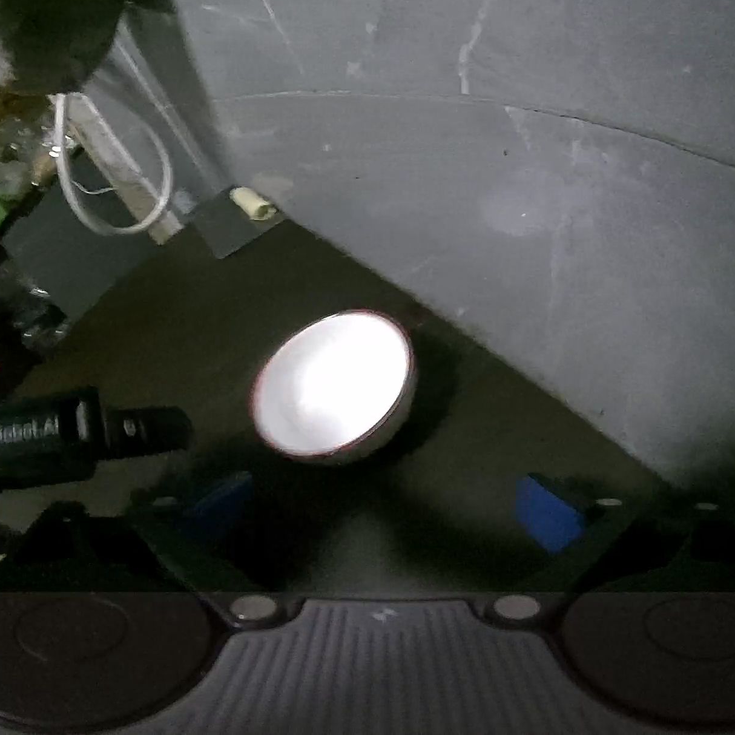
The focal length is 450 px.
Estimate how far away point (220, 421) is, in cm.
28.0
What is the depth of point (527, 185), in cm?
12.5
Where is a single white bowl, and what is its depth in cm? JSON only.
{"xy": [333, 387], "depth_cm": 22.2}
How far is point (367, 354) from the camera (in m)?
0.220
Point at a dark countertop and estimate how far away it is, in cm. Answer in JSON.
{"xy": [187, 336], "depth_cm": 35.8}
